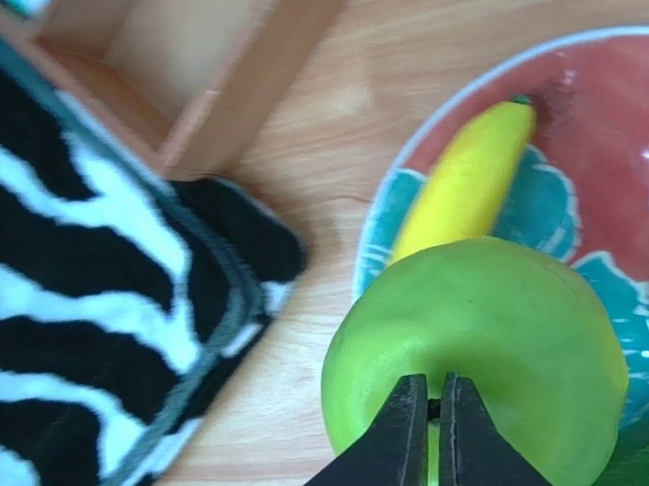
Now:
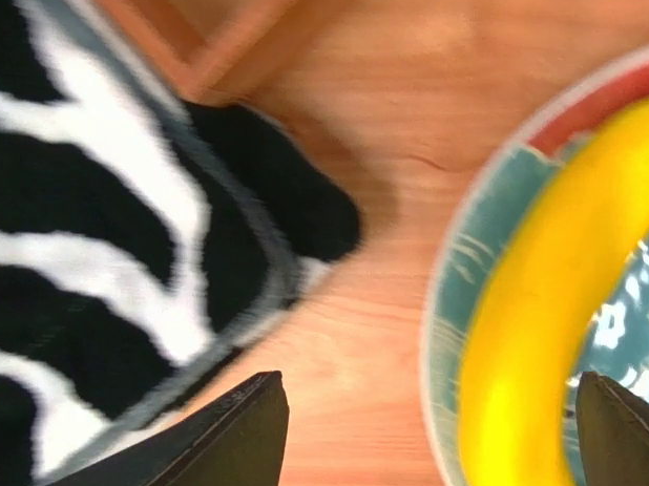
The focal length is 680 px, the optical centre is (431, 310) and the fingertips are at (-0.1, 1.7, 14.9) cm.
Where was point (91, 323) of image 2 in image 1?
[128, 354]
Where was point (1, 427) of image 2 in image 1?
[78, 442]
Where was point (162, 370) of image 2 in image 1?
[172, 379]
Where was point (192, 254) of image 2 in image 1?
[182, 288]
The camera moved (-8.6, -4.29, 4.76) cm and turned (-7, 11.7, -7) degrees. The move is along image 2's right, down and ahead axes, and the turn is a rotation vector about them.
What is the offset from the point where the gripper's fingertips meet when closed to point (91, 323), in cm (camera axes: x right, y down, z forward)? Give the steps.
In image 1: (128, 354)
Lens distortion: small
Corrected for the turn = (128, 354) rotated by (7, -11.7, 7) degrees = (-57, 220)
Shift in x = -57 - 91 = -148 px
Pixels from centre = -57 - 431 = -488 px
Depth = (focal length × move right - pixels from centre × move ahead) / shift = (680 × (-8.6) - (-488) × 4.76) / (-148) = (-5848 - (-2322.88)) / (-148) = -3525.12 / (-148) = 23.8 cm
Right of the camera = (x - centre x) × depth / focal length = (91 - 431) × 23.8 / 680 = -11.9 cm
Down from the camera = (y - centre y) × depth / focal length = (323 - 310) × 23.8 / 680 = 0.5 cm
Offset = (right, down, depth) - fingertips = (-11.9, 0.5, 23.8) - (-0.1, 1.7, 14.9) = (-11.8, -1.2, 8.9) cm
Between the fingers? no
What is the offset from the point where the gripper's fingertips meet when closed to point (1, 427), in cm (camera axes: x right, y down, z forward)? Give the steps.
In image 1: (78, 442)
Lens distortion: small
Corrected for the turn = (78, 442) rotated by (7, -11.7, 7) degrees = (-126, 311)
Shift in x = -126 - 1 = -127 px
Pixels from centre = -126 - 431 = -557 px
Depth = (focal length × move right - pixels from centre × move ahead) / shift = (680 × (-8.6) - (-557) × 4.76) / (-127) = (-5848 - (-2651.32)) / (-127) = -3196.68 / (-127) = 25.2 cm
Right of the camera ≈ -16.1 cm
Down from the camera ≈ 4.4 cm
Offset = (right, down, depth) - fingertips = (-16.1, 4.4, 25.2) - (-0.1, 1.7, 14.9) = (-16.0, 2.7, 10.3) cm
Between the fingers? no
